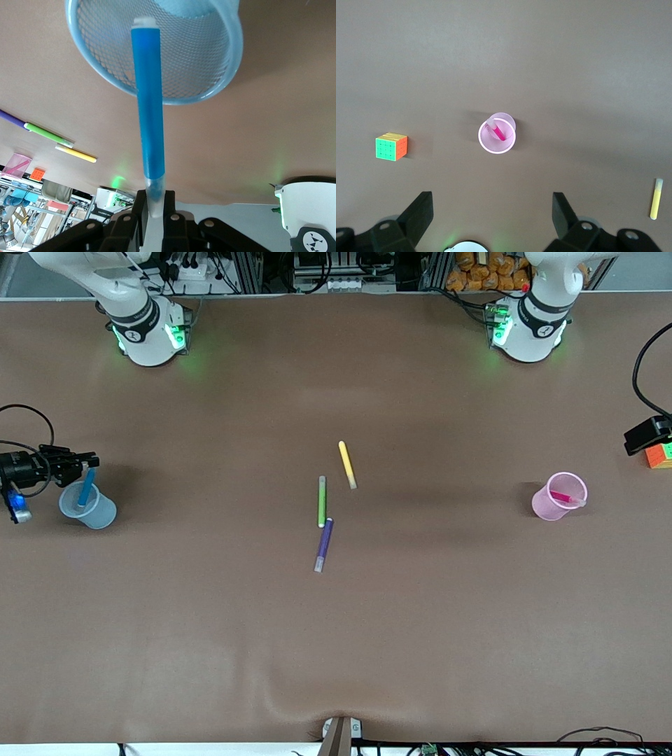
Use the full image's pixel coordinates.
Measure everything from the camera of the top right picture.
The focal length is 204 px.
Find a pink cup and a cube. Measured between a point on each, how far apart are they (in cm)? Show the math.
Pink cup: pixel (489, 146), depth ≈ 51.8 cm
Cube: pixel (391, 146), depth ≈ 56.5 cm
Difference across the image ≈ 27.7 cm
Depth difference = 56.5 - 51.8 = 4.7 cm
Distance = √(difference across the image² + depth difference²) = √(27.7² + 4.7²) = 28.1 cm
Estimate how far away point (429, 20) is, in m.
0.531
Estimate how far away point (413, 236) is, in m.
0.121
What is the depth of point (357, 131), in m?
0.625
